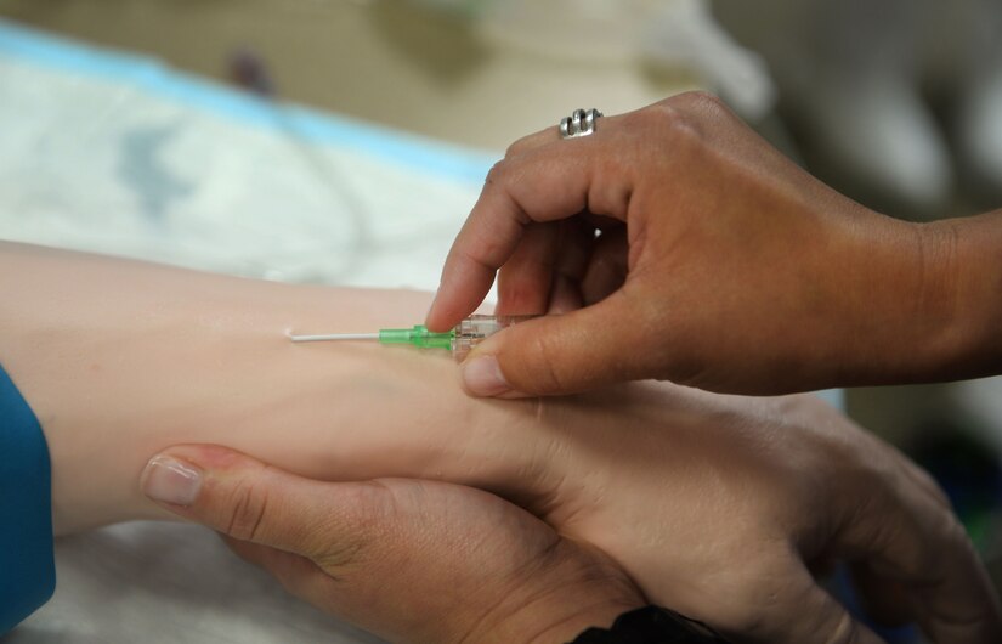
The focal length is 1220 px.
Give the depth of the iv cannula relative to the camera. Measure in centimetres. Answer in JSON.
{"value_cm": 32.4}
